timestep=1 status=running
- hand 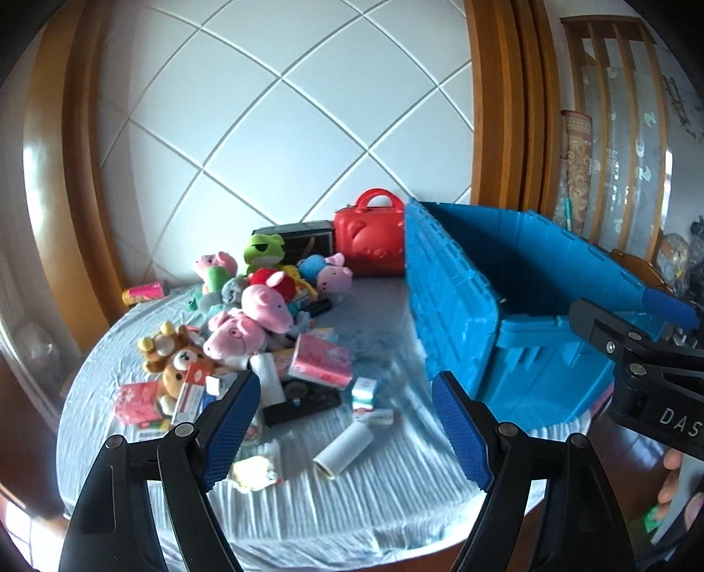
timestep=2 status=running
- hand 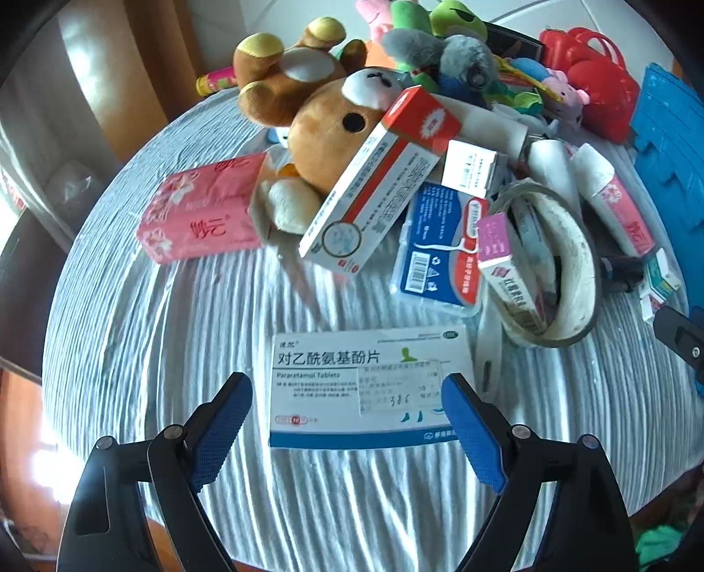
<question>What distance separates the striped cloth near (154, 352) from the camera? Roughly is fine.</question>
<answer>about 7 inches</answer>
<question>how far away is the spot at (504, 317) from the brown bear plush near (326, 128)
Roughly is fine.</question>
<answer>about 6 inches</answer>
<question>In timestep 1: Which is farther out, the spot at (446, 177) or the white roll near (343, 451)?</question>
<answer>the spot at (446, 177)</answer>
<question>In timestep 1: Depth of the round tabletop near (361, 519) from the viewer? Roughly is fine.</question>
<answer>about 12 inches</answer>
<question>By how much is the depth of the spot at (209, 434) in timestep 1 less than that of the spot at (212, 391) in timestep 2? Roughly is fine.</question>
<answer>4 inches</answer>
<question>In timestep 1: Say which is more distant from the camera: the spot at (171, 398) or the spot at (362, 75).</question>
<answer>the spot at (362, 75)</answer>
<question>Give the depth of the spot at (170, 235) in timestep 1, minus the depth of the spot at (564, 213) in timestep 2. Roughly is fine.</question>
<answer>29 inches</answer>
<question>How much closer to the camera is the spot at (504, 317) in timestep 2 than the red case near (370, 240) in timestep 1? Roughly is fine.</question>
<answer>28 inches</answer>
